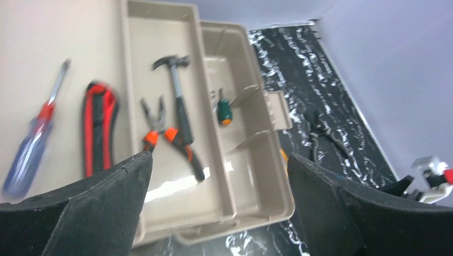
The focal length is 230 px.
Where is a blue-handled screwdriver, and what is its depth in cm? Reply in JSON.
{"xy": [25, 164], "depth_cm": 23.2}
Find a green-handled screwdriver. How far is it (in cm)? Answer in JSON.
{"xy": [224, 111], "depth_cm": 52.9}
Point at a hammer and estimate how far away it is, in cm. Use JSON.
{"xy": [173, 61], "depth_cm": 40.2}
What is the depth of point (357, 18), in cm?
69.8
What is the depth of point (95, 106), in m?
0.268
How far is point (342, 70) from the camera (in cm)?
77.1
